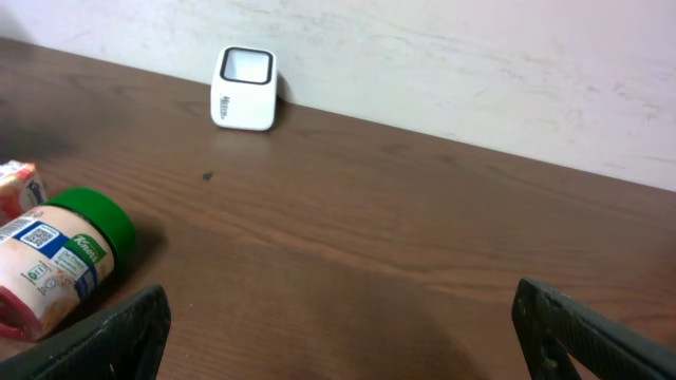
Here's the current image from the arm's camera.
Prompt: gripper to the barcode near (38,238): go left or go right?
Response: left

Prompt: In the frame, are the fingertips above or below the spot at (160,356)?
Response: above

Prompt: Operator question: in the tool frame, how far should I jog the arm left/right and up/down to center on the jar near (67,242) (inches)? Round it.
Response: left: 7in, down: 2in

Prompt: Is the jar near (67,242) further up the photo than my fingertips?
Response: yes

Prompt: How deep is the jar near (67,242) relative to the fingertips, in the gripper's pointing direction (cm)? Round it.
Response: 11cm

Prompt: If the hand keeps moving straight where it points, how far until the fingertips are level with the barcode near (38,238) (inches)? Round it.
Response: 4in

